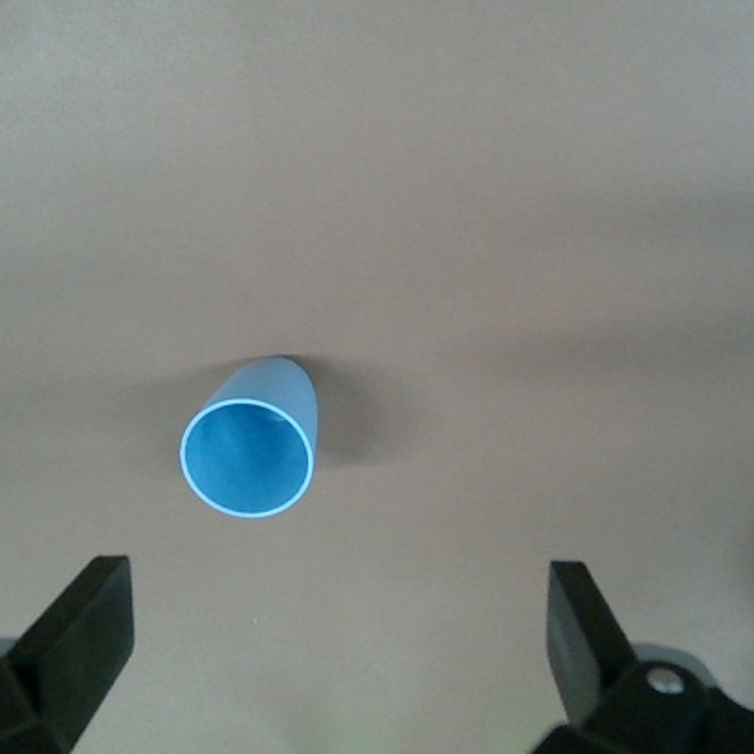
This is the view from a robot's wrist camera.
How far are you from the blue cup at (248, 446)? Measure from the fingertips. 338 millimeters
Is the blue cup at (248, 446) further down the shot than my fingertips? no
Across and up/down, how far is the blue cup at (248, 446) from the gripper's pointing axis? left by 86 millimeters, down by 65 millimeters
